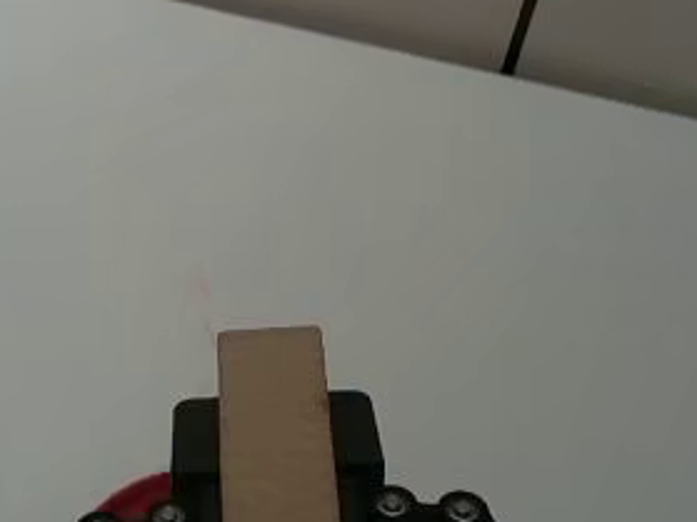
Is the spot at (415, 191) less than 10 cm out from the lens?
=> nope
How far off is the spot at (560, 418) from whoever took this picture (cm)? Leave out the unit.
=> 29.5
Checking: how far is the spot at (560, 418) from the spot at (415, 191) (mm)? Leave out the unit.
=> 88
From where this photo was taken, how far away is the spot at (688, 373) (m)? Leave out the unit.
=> 0.314
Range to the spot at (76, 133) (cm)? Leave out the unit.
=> 32.3
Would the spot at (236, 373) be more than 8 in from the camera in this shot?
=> nope
